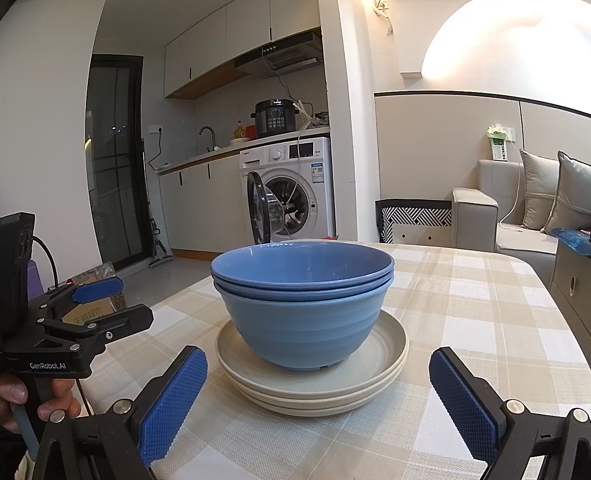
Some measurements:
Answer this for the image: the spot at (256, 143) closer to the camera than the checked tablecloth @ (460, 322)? No
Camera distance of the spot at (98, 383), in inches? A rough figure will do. ~9 inches
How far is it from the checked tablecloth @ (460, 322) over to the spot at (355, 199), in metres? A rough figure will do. ~1.18 metres
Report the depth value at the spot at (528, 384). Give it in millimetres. ~166 millimetres
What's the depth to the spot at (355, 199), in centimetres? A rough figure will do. ~143 centimetres
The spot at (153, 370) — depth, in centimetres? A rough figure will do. ~27 centimetres
